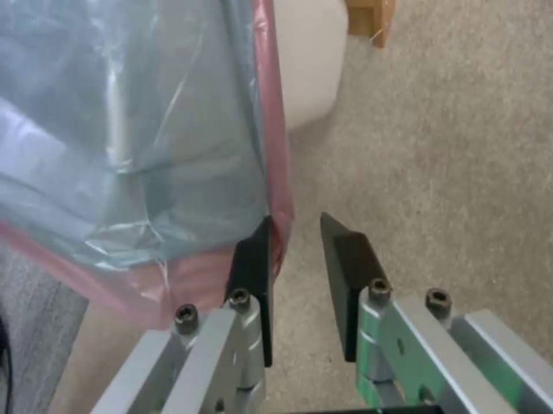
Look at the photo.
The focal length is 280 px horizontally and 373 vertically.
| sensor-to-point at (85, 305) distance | 21.1 inches |
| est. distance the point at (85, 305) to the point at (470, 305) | 24.8 inches |
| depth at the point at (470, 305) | 12.4 inches |
